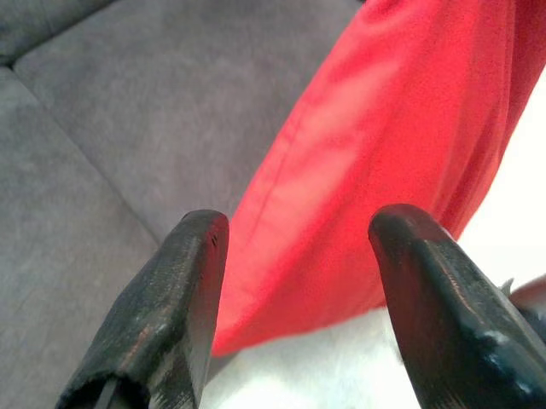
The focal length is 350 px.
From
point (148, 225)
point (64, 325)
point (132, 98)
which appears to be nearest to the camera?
point (64, 325)

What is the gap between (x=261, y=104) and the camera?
41.6cm

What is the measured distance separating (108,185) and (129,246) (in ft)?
0.278

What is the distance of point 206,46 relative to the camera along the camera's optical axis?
0.473 metres

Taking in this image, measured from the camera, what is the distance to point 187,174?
390mm

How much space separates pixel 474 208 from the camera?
0.324 meters

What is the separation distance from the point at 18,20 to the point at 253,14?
34.4cm

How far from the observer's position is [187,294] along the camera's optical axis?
62mm

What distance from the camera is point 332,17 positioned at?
0.482 metres

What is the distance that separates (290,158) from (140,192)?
251 mm

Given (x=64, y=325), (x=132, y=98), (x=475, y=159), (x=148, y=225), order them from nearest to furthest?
(x=475, y=159)
(x=64, y=325)
(x=148, y=225)
(x=132, y=98)

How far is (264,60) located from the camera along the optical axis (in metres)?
0.448

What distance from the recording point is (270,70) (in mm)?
439

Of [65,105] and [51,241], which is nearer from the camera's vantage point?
[51,241]

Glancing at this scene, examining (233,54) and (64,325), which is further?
(233,54)

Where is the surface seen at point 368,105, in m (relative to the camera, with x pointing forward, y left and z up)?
(0.170, -0.047, 0.049)

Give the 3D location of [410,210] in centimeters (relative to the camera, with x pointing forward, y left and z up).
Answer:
(9.1, -3.6, -0.2)

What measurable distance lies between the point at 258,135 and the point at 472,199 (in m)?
0.230

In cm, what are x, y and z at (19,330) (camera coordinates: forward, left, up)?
(31.7, 23.6, -11.7)

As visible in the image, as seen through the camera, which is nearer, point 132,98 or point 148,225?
point 148,225

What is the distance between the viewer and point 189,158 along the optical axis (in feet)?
1.299

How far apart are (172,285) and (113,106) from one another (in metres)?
0.450

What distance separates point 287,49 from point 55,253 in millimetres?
366
